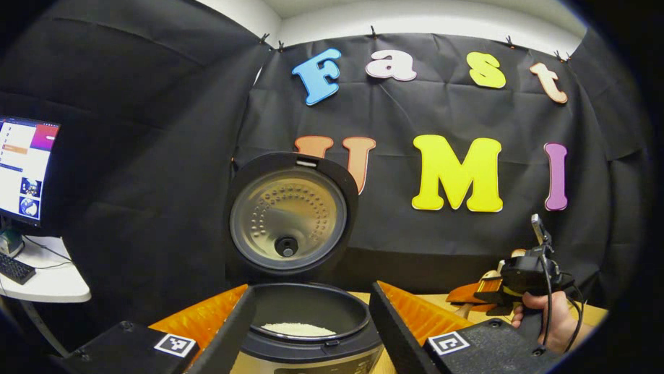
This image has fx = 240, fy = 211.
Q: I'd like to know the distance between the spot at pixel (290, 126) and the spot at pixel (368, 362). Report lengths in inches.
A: I'd say 37.0 inches.
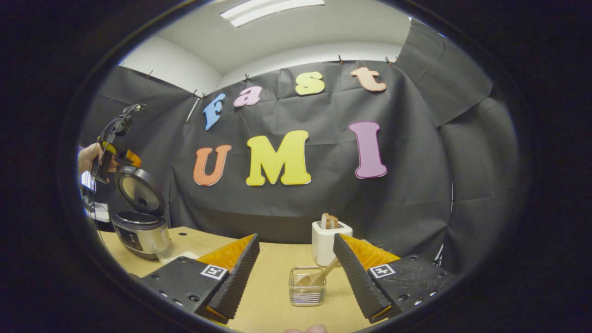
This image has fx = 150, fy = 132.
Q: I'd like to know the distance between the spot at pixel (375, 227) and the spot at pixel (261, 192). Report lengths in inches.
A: I'd say 24.0 inches.
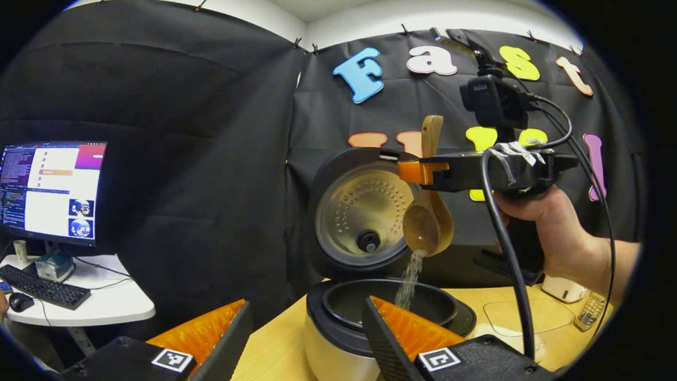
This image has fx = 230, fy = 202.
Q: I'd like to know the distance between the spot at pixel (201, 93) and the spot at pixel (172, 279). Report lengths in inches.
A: I'd say 31.6 inches.
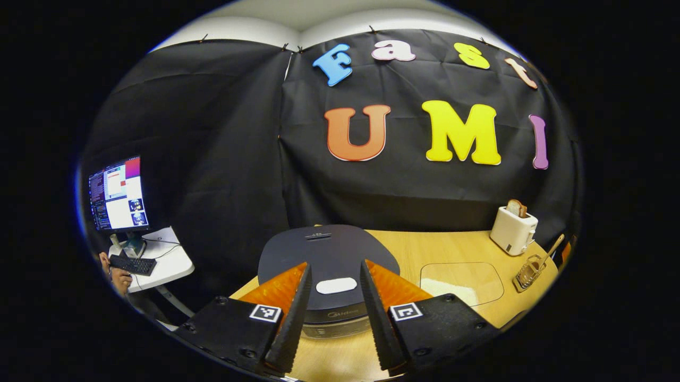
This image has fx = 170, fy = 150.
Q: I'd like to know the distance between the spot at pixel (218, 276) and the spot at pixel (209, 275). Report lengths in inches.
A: I'd say 2.2 inches.
